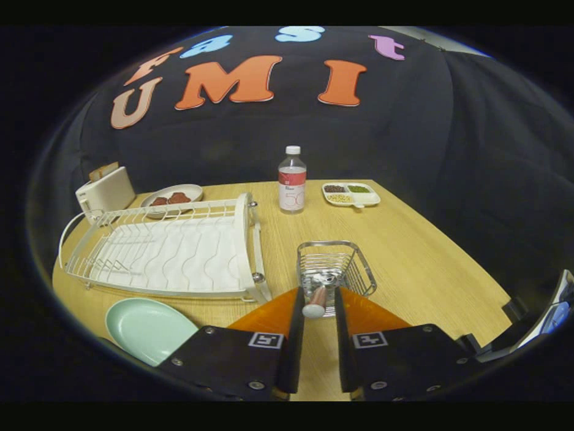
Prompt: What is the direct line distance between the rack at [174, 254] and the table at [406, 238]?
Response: 504 millimetres

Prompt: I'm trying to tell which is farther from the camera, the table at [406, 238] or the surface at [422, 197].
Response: the surface at [422, 197]

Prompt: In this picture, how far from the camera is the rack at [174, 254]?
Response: 350 millimetres

